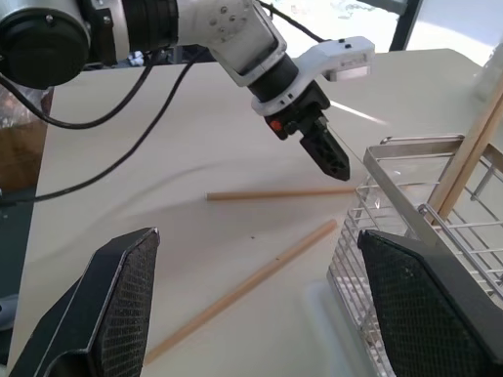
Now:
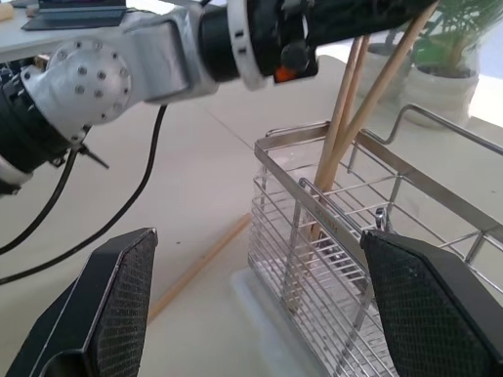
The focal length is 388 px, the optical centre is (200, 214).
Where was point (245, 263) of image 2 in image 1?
[323, 275]
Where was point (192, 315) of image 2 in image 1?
[256, 321]
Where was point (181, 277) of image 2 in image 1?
[250, 276]
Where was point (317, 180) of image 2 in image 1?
[433, 203]
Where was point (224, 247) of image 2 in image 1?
[301, 252]
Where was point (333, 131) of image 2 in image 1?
[468, 149]
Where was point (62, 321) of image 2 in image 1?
on the gripper
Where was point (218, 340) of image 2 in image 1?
[280, 354]
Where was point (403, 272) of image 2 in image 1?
on the gripper
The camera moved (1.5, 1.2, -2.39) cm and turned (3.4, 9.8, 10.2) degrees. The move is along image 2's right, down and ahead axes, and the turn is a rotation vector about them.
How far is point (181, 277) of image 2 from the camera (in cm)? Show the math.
Same point in image 1: (250, 276)
Lens distortion: small
Without the rotation = (250, 276) rotated by (-3.4, -9.8, -10.2) degrees = (196, 295)
Disparity in y = 295 - 277 = 18 px
Pixels from centre = 295 - 214 = 81 px
Depth = (focal length × move down - pixels from centre × move ahead) / disparity = (388 × 1.2 - 81 × (-2.39)) / 18 = (465.6 - (-193.59)) / 18 = 659.19 / 18 = 36.6 cm
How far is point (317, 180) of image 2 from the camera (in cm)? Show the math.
Same point in image 1: (433, 203)
Lens distortion: small
Without the rotation = (433, 203) rotated by (-3.4, -9.8, -10.2) degrees = (347, 194)
Disparity in x = 347 - 317 = 30 px
Pixels from centre = 347 - 200 = 147 px
Depth = (focal length × move right - pixels from centre × move ahead) / disparity = (388 × 1.5 - 147 × (-2.39)) / 30 = (582 - (-351.33)) / 30 = 933.33 / 30 = 31.1 cm
